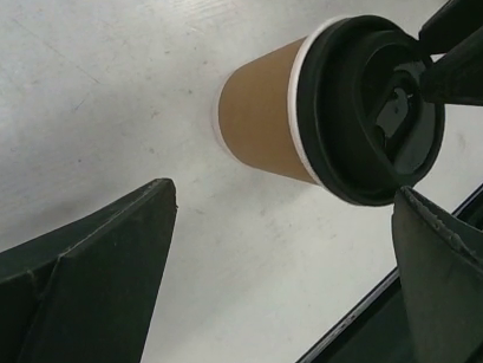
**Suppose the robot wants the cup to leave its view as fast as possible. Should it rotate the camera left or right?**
left

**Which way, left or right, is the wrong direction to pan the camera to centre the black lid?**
left

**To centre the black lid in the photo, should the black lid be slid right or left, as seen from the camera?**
left

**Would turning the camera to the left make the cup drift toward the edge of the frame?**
yes

